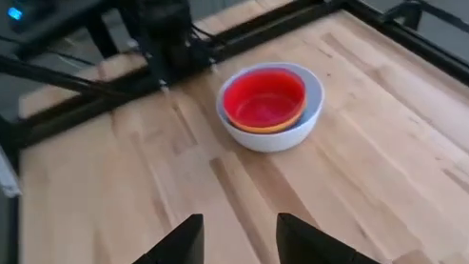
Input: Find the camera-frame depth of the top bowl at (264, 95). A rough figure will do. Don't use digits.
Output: four hundred ninety-one millimetres
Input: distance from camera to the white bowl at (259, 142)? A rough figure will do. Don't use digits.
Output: four hundred forty-eight millimetres
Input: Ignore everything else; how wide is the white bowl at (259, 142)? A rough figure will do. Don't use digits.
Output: one hundred fifty-one millimetres
